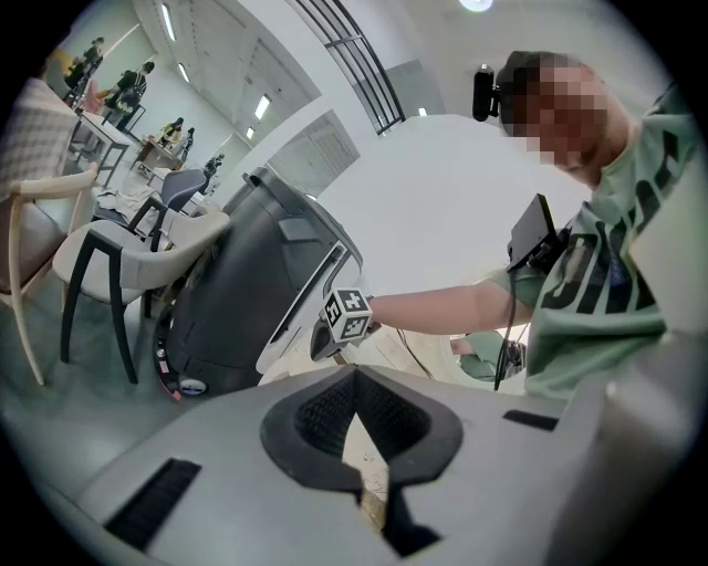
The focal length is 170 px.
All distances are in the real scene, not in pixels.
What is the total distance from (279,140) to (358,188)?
1.07 m

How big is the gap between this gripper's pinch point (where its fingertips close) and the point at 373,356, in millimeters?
656

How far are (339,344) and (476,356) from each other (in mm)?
701

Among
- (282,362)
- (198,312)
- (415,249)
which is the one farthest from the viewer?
(415,249)

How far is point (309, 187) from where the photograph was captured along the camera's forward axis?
483.4 centimetres

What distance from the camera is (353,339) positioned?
322 mm

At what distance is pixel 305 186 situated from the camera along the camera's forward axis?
4.92m

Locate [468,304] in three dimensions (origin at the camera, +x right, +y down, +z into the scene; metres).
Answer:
(0.206, 0.040, 0.267)

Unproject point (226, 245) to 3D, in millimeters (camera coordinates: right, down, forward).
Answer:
(-439, -126, 488)

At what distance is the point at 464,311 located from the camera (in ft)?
0.89

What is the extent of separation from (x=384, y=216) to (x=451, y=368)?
3.798 feet

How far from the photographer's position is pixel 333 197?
188.3 centimetres

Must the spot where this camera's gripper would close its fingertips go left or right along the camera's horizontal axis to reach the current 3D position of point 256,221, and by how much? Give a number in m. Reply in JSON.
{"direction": "left", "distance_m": 0.336}

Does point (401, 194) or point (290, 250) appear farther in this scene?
point (401, 194)

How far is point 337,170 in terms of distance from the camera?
2.92 metres

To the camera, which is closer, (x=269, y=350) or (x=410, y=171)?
(x=269, y=350)

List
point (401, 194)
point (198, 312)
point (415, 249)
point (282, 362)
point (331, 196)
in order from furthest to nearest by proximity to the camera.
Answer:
point (331, 196) → point (401, 194) → point (415, 249) → point (282, 362) → point (198, 312)

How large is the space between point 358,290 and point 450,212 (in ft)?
3.42

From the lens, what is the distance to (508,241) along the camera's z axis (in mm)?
723

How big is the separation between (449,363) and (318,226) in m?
0.81

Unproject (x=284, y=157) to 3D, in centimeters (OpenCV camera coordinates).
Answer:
(-199.9, -361.7, 397.9)

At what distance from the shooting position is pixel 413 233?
3.552 ft

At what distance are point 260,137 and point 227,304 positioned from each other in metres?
5.58

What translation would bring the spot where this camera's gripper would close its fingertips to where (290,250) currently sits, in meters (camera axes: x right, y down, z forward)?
(-0.235, -0.168, 0.459)

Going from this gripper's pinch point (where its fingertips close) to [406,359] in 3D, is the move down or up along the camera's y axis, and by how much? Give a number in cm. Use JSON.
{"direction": "down", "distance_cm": 28.5}

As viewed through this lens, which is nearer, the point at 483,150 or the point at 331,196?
the point at 483,150

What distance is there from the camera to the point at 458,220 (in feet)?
3.09
